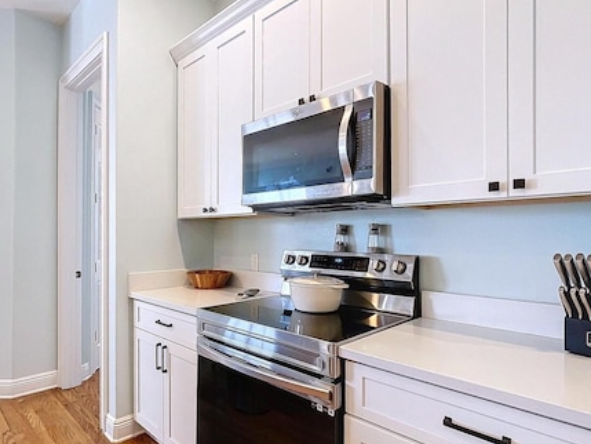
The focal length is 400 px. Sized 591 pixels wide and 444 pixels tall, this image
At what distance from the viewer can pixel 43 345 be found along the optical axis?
304 cm

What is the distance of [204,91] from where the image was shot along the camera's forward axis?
244cm

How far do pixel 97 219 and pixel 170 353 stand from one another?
1824mm

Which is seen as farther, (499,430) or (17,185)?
(17,185)

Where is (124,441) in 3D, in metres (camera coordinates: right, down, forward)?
(-1.01, 1.29, 2.29)

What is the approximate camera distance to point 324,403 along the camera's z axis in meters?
1.29

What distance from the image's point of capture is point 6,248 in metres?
2.91

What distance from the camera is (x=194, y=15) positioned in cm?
279

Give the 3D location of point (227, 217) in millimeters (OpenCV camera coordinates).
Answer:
(-433, -29, 2525)

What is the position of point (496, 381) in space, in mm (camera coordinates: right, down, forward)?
(489, 391, 1017)

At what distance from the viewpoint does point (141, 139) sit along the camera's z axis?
243 centimetres

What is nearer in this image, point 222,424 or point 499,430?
point 499,430

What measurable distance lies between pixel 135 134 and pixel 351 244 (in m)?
1.45

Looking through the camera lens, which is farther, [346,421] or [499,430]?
[346,421]

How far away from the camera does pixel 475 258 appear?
5.33 feet

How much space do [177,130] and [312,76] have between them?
1153mm

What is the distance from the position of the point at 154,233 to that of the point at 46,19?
211 centimetres

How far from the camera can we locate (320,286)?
1748 mm

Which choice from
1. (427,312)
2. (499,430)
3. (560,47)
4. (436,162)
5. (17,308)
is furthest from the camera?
(17,308)

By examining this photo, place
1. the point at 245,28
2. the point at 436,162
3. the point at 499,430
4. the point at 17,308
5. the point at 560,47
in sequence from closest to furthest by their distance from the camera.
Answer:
the point at 499,430 → the point at 560,47 → the point at 436,162 → the point at 245,28 → the point at 17,308

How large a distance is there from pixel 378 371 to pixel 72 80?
9.85ft

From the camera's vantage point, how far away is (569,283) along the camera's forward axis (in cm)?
124

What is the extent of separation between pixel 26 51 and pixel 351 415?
345cm
